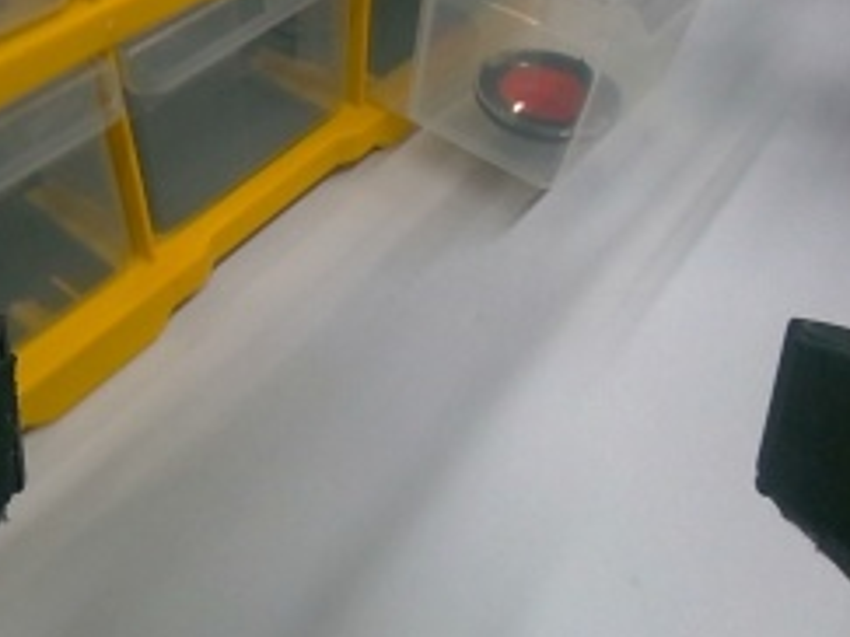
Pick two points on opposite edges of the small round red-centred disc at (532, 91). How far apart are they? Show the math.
Real size ≈ 3.1 cm
Endpoints: (497, 86), (580, 98)
Apparent size = √((580 - 497)² + (98 - 86)²) = 84 px
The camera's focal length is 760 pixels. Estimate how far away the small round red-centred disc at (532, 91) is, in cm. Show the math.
Depth = focal length · real size / apparent size = 760 · 3.1 / 84 = 28.0 cm
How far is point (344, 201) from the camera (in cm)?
33.1
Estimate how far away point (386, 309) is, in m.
0.290
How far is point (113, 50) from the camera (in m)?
0.209
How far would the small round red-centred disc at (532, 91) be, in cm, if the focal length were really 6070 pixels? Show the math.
Depth = focal length · real size / apparent size = 6070 · 3.1 / 84 = 224.0 cm
